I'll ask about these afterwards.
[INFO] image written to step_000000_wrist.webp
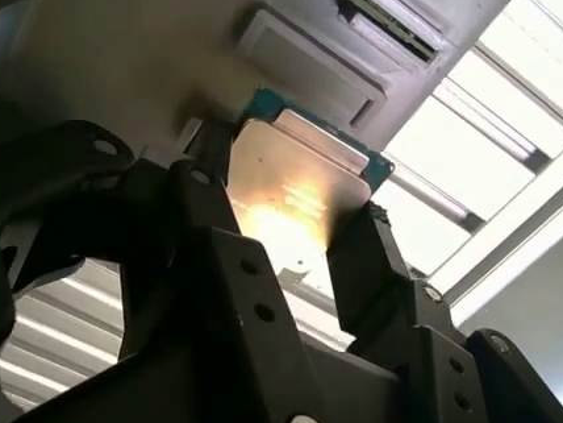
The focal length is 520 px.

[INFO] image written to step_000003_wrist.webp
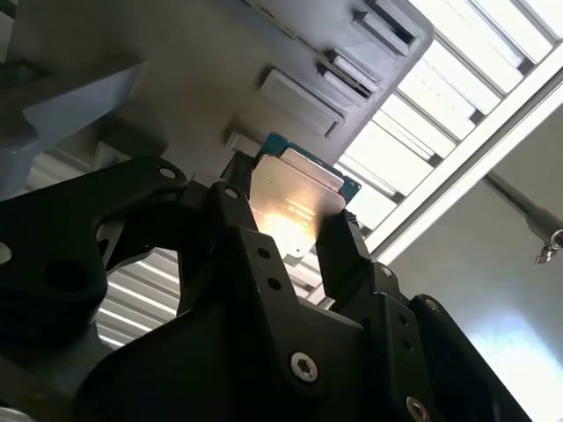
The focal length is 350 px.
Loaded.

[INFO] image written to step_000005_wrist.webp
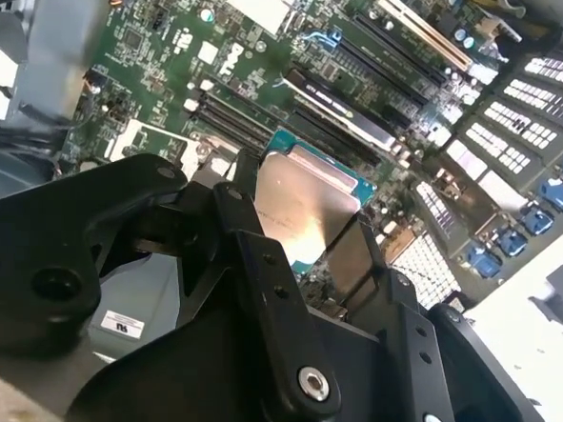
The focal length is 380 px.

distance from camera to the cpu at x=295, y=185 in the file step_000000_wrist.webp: 14 cm
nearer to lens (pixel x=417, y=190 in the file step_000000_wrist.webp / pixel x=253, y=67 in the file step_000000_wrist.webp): Pixel x=253, y=67 in the file step_000000_wrist.webp
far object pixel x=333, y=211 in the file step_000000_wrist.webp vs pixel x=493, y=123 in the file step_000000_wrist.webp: Pixel x=493, y=123 in the file step_000000_wrist.webp
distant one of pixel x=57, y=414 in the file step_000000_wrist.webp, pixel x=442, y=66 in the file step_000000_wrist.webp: Pixel x=442, y=66 in the file step_000000_wrist.webp
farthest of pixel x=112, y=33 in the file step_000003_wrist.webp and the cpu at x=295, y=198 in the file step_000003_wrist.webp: Pixel x=112, y=33 in the file step_000003_wrist.webp
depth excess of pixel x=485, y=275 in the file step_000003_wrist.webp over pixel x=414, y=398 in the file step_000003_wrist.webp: 137 cm
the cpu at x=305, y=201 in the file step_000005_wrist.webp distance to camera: 14 cm
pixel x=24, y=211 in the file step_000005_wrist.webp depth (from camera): 7 cm
